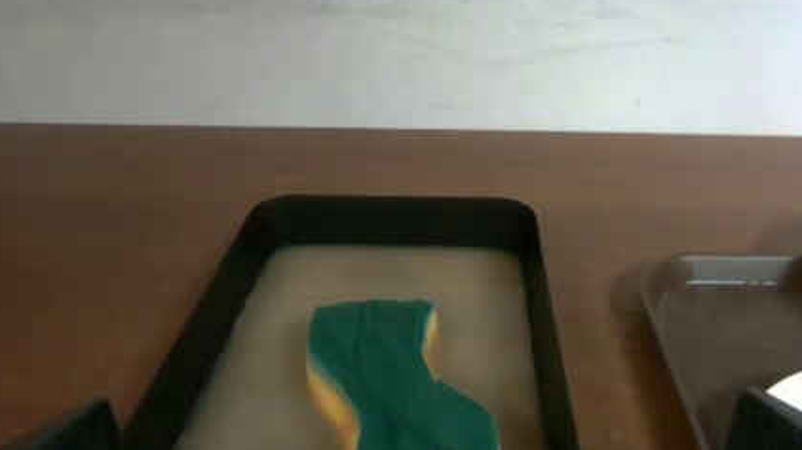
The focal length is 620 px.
Operator: To tow the smaller black tray @ 759,319 closer to the centre of the photo, which side of it should the rope be tied to, right or left?
Robot: left
Operator: For the longest reach from an image edge to the smaller black tray @ 759,319, should the arm enter from the left or right edge?
Robot: left
